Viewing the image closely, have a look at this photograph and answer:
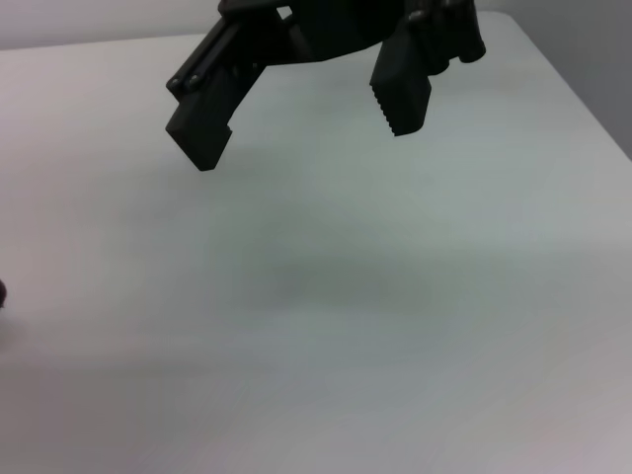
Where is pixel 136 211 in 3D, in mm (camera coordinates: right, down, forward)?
(-111, -19, 388)

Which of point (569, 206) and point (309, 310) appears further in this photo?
point (569, 206)

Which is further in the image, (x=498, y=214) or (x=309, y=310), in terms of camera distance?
(x=498, y=214)

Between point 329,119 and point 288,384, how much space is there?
25.4cm

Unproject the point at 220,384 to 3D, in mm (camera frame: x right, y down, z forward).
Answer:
(-40, 65, 272)

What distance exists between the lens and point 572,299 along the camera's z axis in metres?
0.296

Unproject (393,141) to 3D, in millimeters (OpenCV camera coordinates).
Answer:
(60, -72, 431)

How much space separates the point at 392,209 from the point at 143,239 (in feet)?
0.497

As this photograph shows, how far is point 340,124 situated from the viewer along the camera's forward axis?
1.504 feet

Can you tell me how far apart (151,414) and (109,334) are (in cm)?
5.9

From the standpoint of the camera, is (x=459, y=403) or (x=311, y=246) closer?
(x=459, y=403)

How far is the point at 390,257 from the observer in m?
0.331

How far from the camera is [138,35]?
67.7cm

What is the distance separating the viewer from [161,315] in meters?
0.310

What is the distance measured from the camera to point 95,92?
21.60 inches

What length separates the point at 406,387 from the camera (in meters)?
0.262

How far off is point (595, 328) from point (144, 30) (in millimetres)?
575

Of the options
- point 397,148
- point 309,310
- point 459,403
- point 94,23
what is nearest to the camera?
point 459,403

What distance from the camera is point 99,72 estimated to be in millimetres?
585

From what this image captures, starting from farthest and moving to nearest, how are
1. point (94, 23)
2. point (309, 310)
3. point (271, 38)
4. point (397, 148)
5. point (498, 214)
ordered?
point (94, 23), point (397, 148), point (498, 214), point (309, 310), point (271, 38)

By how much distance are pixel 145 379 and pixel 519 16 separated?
562 mm

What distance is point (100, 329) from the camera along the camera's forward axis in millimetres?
307

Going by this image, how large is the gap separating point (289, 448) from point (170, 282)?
0.412ft
